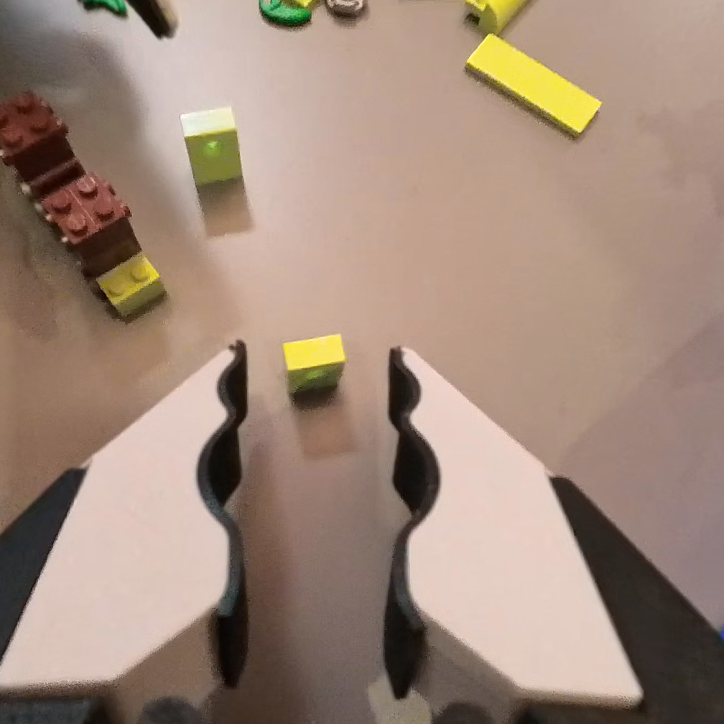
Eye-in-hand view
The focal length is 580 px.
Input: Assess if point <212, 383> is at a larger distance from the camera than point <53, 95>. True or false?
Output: False.
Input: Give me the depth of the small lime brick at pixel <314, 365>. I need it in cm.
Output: 15.5
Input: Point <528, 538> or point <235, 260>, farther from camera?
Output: point <235, 260>
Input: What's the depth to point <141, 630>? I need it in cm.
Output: 6.4
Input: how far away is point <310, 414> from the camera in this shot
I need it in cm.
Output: 17.3
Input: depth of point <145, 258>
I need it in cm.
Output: 17.2
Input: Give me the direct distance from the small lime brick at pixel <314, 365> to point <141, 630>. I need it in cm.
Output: 9.6
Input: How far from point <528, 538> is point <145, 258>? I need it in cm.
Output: 13.8
